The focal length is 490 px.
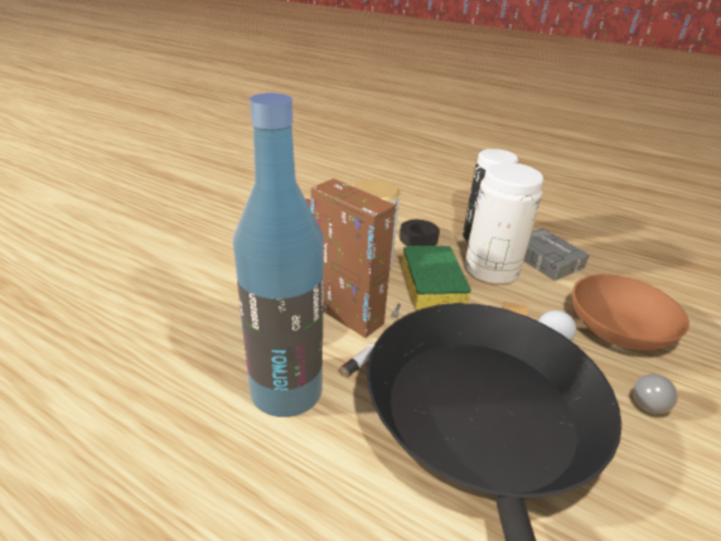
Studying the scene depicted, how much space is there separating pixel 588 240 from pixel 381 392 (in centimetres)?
50.3

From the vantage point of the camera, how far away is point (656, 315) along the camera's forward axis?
62.5 cm

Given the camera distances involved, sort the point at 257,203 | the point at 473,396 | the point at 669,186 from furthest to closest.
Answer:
the point at 669,186 > the point at 473,396 > the point at 257,203

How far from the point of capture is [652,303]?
634 millimetres

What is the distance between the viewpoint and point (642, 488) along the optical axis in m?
0.443

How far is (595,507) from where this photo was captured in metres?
0.426

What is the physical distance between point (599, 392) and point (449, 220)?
416 mm

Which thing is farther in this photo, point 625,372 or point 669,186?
point 669,186

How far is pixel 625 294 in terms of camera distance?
651mm

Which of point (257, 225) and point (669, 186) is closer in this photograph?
point (257, 225)

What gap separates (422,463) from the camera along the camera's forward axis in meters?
0.402

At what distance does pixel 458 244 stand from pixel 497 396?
311 mm

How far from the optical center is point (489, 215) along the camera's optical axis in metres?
0.634

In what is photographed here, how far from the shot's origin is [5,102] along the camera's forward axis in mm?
1243

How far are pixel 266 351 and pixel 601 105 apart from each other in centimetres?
144.3

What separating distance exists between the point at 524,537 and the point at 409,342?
0.782ft

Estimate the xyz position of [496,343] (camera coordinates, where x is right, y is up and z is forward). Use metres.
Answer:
(0.158, -0.085, 0.575)

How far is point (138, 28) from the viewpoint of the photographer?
219.0 centimetres

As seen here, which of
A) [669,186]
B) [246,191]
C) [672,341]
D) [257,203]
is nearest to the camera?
[257,203]

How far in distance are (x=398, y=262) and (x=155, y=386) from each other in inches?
14.51

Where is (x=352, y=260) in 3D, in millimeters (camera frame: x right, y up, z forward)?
(-9, 11, 540)

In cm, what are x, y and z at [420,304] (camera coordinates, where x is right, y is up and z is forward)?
(7.7, -4.3, 62.7)
